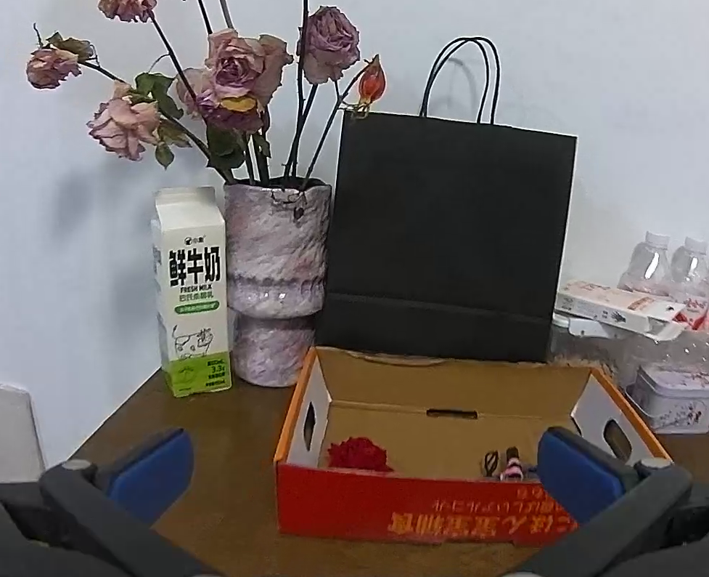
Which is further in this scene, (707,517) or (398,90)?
(398,90)

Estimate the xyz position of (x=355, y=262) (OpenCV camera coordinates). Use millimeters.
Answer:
(2, -28, 592)

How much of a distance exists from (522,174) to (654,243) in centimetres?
22.9

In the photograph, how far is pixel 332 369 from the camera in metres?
0.60

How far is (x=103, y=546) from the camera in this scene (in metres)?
0.07

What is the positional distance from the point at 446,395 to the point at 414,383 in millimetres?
40

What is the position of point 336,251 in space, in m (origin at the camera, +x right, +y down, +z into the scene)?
(-0.020, -0.041, 0.591)

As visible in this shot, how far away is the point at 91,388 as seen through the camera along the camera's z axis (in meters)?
0.82

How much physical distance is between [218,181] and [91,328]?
1.072ft

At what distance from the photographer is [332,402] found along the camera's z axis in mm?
607

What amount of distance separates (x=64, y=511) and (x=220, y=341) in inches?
21.49

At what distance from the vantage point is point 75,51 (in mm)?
503

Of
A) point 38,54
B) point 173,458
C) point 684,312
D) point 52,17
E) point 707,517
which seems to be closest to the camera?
point 707,517

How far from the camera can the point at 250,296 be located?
599 mm

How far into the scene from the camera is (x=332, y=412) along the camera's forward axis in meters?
0.59

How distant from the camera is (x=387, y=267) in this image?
588 mm

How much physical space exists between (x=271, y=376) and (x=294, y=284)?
4.80 inches

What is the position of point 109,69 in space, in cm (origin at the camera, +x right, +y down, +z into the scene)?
(-35.3, -31.5, 67.7)

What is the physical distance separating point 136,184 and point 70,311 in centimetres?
24.7

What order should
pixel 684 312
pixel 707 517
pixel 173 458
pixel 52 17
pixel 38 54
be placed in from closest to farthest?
pixel 707 517 → pixel 173 458 → pixel 38 54 → pixel 684 312 → pixel 52 17

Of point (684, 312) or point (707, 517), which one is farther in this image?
point (684, 312)

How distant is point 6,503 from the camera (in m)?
0.08

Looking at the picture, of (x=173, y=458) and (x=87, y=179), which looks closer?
(x=173, y=458)
